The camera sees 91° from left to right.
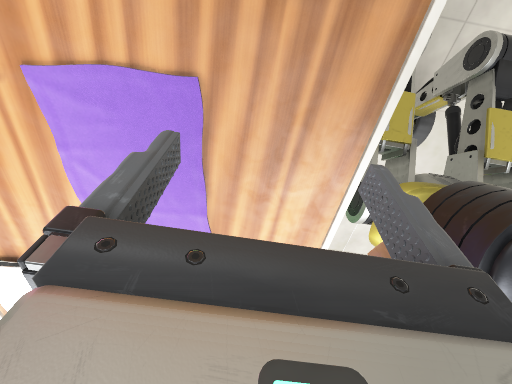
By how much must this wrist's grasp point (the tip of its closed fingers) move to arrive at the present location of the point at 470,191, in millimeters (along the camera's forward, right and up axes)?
(51, 160, -17)

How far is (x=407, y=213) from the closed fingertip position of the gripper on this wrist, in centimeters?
7.4

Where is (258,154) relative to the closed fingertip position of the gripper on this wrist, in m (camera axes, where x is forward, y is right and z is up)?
(0.241, -0.007, 0.041)

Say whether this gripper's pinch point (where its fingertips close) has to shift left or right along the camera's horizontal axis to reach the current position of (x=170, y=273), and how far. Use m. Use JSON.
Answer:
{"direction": "left", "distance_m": 0.030}

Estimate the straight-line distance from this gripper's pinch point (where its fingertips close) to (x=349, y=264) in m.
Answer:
0.094

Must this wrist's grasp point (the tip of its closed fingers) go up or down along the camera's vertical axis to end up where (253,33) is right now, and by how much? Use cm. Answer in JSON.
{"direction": "up", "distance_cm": 17.1}

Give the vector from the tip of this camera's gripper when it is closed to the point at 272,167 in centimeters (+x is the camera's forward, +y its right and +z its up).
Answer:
(25.4, 1.6, 2.2)

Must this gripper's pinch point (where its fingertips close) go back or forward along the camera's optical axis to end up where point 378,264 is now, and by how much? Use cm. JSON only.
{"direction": "back", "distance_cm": 8.4}

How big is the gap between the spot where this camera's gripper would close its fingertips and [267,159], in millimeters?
248

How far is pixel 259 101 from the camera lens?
1.135ft

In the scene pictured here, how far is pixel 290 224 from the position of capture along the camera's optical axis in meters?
0.474

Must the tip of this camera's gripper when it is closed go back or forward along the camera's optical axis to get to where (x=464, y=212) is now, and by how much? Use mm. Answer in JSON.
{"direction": "forward", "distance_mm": 37}

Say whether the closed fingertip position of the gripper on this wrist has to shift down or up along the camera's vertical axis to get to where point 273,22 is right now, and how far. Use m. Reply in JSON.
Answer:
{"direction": "up", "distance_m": 0.179}

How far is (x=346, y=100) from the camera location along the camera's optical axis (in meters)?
0.340

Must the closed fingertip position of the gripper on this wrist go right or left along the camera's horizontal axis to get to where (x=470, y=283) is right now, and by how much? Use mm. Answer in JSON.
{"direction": "right", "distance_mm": 46}

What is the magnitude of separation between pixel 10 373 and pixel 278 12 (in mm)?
346

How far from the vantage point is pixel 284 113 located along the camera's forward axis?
1.161ft

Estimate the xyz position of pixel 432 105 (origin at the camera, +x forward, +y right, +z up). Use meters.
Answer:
(0.774, 0.540, 0.265)

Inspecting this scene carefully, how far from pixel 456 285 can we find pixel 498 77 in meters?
0.754

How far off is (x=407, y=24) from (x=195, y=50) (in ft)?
0.819
